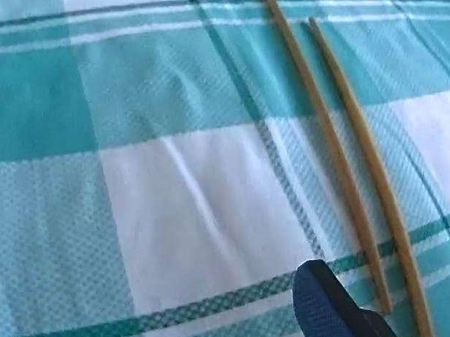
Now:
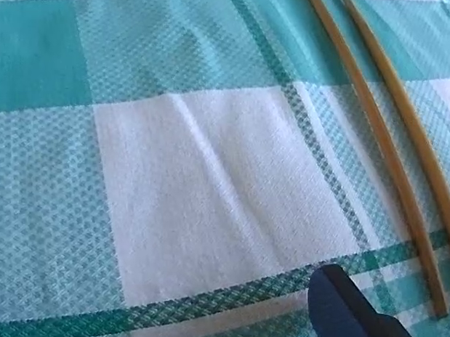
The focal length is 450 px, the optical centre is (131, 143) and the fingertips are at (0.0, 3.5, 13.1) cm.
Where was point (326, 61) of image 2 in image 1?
[294, 94]
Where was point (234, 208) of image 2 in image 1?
[215, 232]
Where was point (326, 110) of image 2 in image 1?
[293, 141]
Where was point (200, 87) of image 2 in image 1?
[186, 129]
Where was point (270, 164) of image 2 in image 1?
[244, 194]
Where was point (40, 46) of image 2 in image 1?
[50, 96]
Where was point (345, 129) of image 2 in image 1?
[309, 158]
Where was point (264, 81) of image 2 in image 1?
[240, 119]
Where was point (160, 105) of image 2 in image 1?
[154, 148]
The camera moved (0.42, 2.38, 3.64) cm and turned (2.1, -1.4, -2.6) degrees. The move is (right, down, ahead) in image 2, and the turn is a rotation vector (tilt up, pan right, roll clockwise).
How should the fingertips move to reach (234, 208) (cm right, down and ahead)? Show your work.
Match in image 1: (215, 232)
Lens distortion: small
With the camera's turn undone = (215, 232) rotated by (-2.1, 1.4, 2.6) degrees = (223, 254)
Disparity in y = 254 − 208 = 46 px
Pixels from centre = 254 − 143 = 111 px
Depth = (focal length × move down − pixels from centre × move ahead) ÷ disparity = (450 × 2.38 − 111 × 3.64) ÷ 46 = (1071 − 404.04) ÷ 46 = 666.96 ÷ 46 = 14.5 cm
Right of the camera = (x − centre x) × depth ÷ focal length = (234 − 131) × 14.5 ÷ 450 = 3.3 cm
Down from the camera = (y − centre y) × depth ÷ focal length = (208 − 143) × 14.5 ÷ 450 = 2.1 cm
Offset = (right, down, depth) − fingertips = (3.3, 2.1, 14.5) − (0.0, 3.5, 13.1) = (3.3, -1.4, 1.4) cm
Between the fingers? no
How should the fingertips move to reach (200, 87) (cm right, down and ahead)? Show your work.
Match in image 1: (186, 129)
Lens distortion: small
With the camera's turn undone = (186, 129) rotated by (-2.1, 1.4, 2.6) degrees = (197, 148)
Disparity in y = 148 − 87 = 61 px
Pixels from centre = 148 − 143 = 5 px
Depth = (focal length × move down − pixels from centre × move ahead) ÷ disparity = (450 × 2.38 − 5 × 3.64) ÷ 61 = (1071 − 18.2) ÷ 61 = 1052.8 ÷ 61 = 17.3 cm
Right of the camera = (x − centre x) × depth ÷ focal length = (200 − 131) × 17.3 ÷ 450 = 2.7 cm
Down from the camera = (y − centre y) × depth ÷ focal length = (87 − 143) × 17.3 ÷ 450 = -2.2 cm
Offset = (right, down, depth) − fingertips = (2.7, -2.2, 17.3) − (0.0, 3.5, 13.1) = (2.7, -5.7, 4.2) cm
Between the fingers? no
